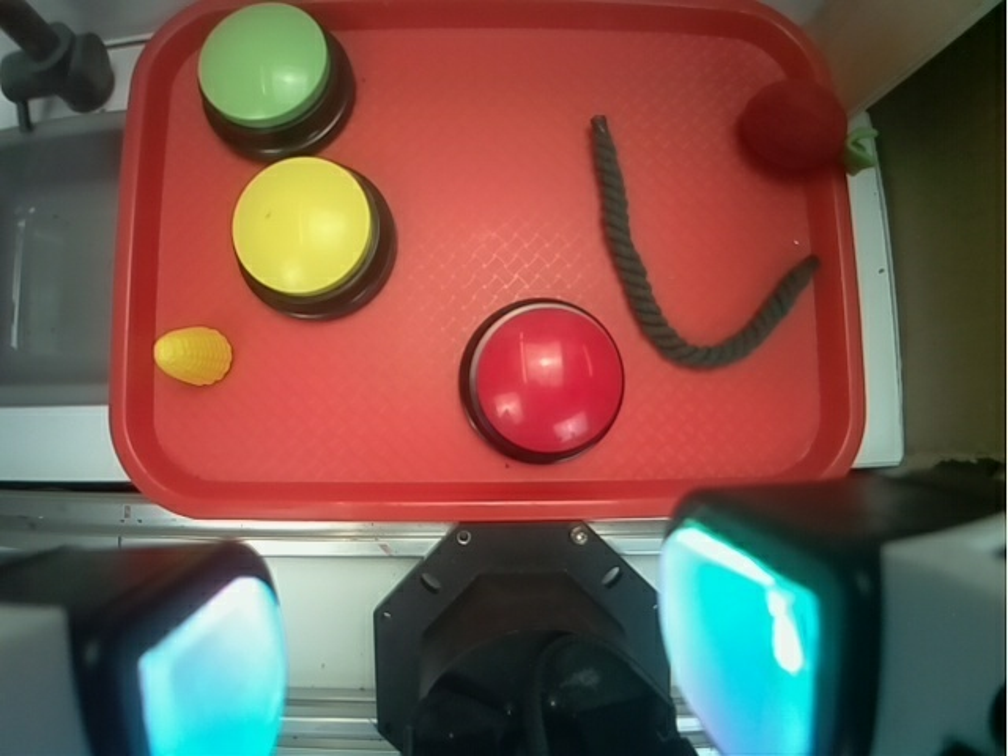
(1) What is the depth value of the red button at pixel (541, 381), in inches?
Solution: I'd estimate 9.8 inches.
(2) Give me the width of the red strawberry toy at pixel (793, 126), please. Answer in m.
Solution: 0.057 metres, roughly.
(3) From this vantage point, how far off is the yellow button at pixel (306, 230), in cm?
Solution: Around 25.0 centimetres.
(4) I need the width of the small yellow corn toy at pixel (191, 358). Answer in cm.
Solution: I'd say 3.9 centimetres.
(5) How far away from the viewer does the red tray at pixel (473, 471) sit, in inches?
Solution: The red tray at pixel (473, 471) sits about 11.0 inches away.
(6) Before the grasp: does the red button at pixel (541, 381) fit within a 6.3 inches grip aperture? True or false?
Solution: true
